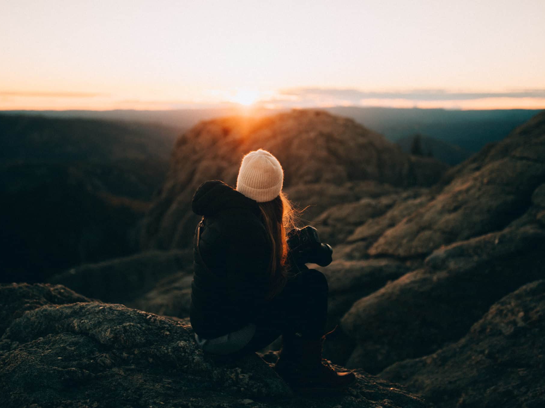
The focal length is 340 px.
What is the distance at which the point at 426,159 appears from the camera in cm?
3576

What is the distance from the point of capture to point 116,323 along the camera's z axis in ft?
14.6

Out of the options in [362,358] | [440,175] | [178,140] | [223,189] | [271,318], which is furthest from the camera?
[178,140]

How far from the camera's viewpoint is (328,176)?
26.1 metres

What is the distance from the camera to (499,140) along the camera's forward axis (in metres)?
12.6

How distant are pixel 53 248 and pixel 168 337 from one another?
180 feet

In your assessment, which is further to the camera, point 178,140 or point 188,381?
point 178,140

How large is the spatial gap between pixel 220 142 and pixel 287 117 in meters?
8.20

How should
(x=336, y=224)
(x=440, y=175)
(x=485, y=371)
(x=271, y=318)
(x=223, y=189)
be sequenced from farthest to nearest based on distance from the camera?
(x=440, y=175)
(x=336, y=224)
(x=485, y=371)
(x=271, y=318)
(x=223, y=189)

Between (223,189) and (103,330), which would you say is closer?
(223,189)

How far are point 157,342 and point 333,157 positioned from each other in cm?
2570

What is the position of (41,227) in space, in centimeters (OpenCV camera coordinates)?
(-3701, 369, 5362)

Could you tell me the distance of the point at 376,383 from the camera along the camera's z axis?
4.96 metres

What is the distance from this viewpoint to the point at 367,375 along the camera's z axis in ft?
17.3

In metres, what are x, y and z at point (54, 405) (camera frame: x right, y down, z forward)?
(-2.02, 1.87, 3.10)

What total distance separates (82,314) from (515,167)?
36.3 ft

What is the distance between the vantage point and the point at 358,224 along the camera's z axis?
1424cm

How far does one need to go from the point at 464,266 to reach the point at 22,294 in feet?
27.8

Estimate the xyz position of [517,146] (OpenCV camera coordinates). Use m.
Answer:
(7.71, -1.83, 10.88)

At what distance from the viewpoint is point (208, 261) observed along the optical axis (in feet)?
11.3

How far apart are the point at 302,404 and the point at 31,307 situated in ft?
14.5

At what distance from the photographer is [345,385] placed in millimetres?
4424

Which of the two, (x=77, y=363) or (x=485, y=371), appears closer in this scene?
(x=77, y=363)
